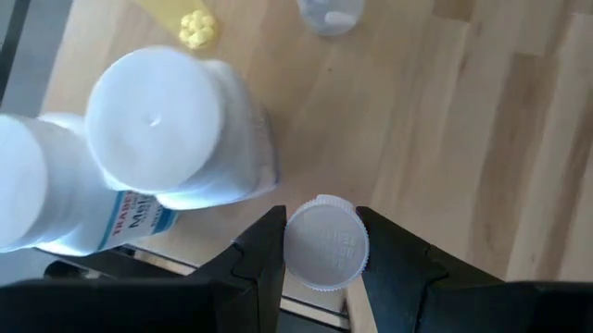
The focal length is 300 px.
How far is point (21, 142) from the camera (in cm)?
8.4
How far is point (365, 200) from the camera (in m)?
0.155
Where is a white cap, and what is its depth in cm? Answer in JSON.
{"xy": [155, 111], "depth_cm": 7.9}
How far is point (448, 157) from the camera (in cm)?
29.3
